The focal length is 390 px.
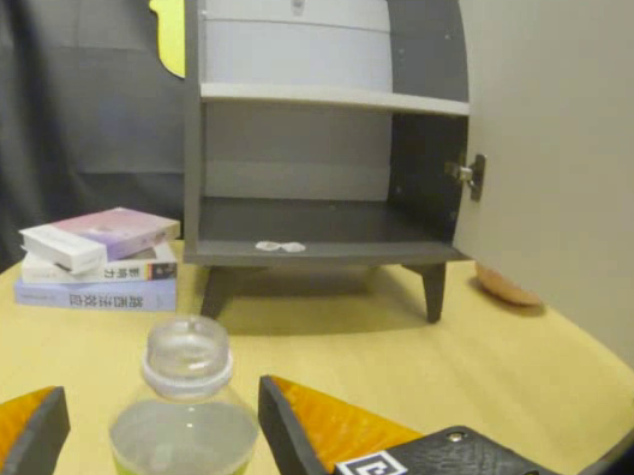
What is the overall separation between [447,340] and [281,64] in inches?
22.22

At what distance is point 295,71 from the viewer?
0.625 metres

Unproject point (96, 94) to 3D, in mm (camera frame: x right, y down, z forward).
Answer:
(-551, -427, 807)

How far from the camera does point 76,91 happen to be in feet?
2.582

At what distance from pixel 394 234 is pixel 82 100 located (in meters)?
0.855

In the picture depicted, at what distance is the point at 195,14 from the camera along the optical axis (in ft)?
1.059

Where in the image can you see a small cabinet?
(312, 64)

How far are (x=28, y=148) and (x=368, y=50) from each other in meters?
0.916

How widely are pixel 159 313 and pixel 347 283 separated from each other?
309 millimetres

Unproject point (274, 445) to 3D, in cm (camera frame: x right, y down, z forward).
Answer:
(-0.6, 8.7, 12.4)

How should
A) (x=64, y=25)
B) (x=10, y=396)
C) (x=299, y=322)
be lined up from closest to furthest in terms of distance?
(x=10, y=396) < (x=299, y=322) < (x=64, y=25)

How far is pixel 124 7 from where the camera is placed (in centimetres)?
78.2

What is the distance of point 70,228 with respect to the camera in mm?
529

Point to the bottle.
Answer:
(184, 448)

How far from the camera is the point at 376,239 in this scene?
1.636ft

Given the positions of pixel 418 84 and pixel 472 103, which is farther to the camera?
pixel 418 84

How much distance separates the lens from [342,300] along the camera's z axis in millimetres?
591

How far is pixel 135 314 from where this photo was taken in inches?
19.29

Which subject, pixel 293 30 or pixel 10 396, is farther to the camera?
pixel 293 30
